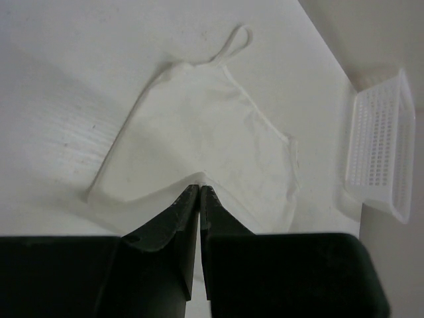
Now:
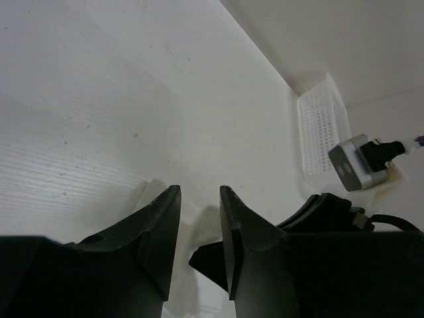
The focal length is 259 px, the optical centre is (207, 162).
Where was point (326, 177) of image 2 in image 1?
[371, 191]
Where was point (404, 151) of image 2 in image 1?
moved
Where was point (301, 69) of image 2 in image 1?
[367, 60]
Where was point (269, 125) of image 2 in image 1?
[315, 125]
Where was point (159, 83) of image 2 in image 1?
[187, 75]
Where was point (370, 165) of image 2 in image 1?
moved
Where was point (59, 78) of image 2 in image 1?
[67, 69]
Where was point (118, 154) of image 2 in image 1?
[125, 156]
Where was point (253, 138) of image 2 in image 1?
[291, 140]
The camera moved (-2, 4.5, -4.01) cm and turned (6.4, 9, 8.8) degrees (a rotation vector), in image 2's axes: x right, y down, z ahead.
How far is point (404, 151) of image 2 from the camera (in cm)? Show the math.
Match in image 1: it moved, so can't triangulate
Estimated depth: about 19.3 cm
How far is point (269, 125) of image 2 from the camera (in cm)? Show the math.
Match in image 1: (315, 125)
Lens distortion: small
With the camera's turn undone = (315, 125) rotated by (-6.4, -9, -8.8) degrees = (265, 143)
Parallax in y = 143 - 125 = 18 px
Pixels from centre = 143 - 162 = -19 px
Depth = (focal length * move down - pixels from centre * move ahead) / parallax = (259 * 4.5 - (-19) * (-4.01)) / 18 = (1165.5 - 76.19) / 18 = 1089.31 / 18 = 60.5 cm
